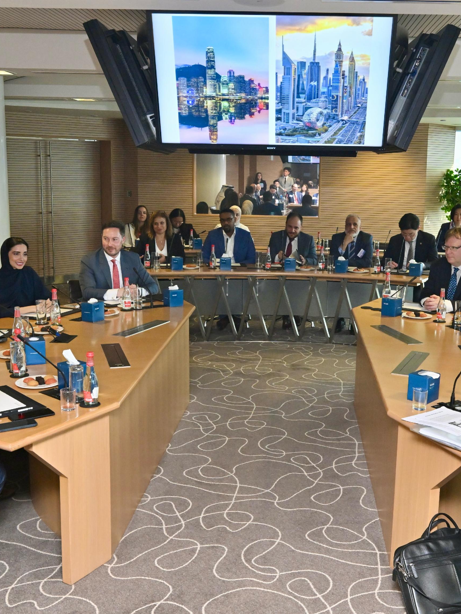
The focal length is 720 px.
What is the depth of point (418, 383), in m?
3.656
